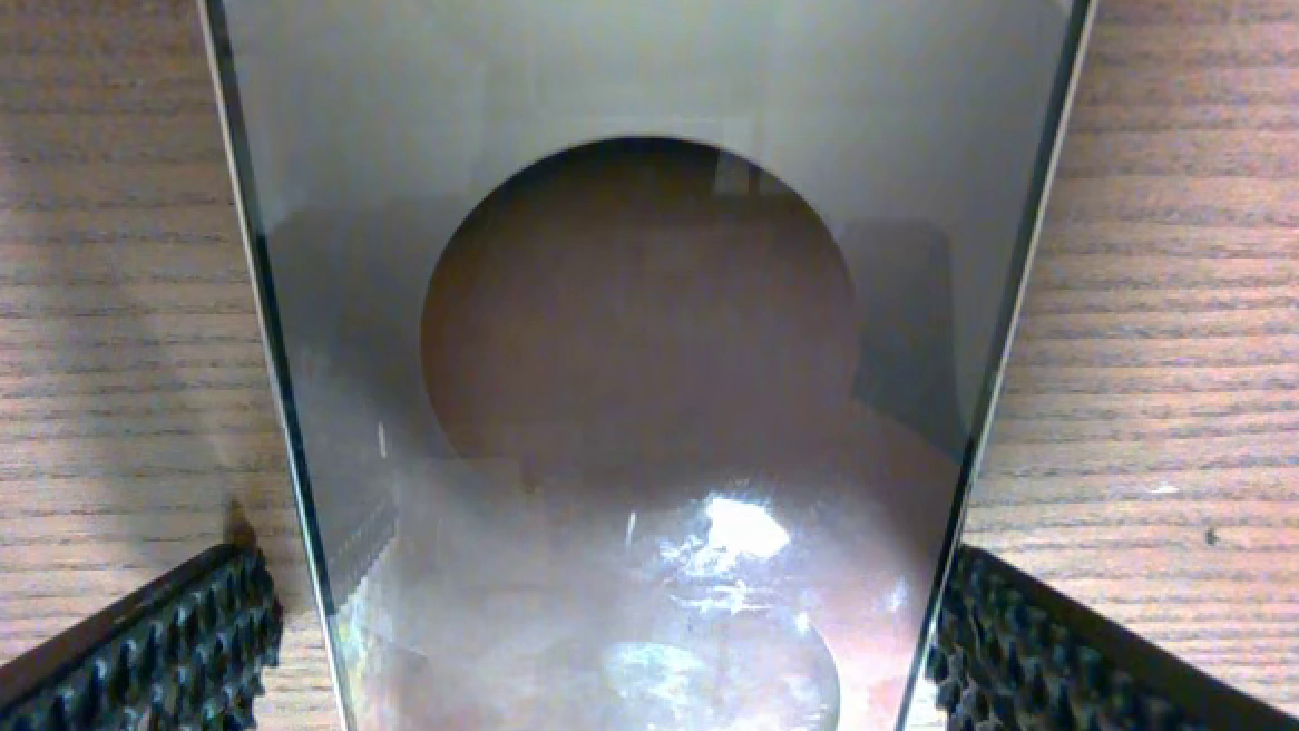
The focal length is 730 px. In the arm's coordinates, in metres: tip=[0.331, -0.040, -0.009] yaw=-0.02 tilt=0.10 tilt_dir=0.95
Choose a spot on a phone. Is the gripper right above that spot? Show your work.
Phone: pixel (642, 161)
Spot straight below the gripper: (605, 587)
Gap right in the picture: about 0.003 m
Gap up in the picture: about 0.056 m
Picture right, in the arm's axes = (cos(yaw), sin(yaw)) = (cos(-0.02), sin(-0.02)) = (1.000, -0.020)
Picture up, in the arm's axes = (-sin(yaw), cos(yaw)) = (0.020, 1.000)
Move = gap right * picture right + gap up * picture up = 0.003 * (1.000, -0.020) + 0.056 * (0.020, 1.000) = (0.004, 0.056) m
New position = tip + move = (0.331, -0.040) + (0.004, 0.056) = (0.335, 0.016) m
Length of the move = sqrt(0.004^2 + 0.056^2) = 0.056 m
Lined up (within 0.02 m)? 0.056 >= 0.02, so no
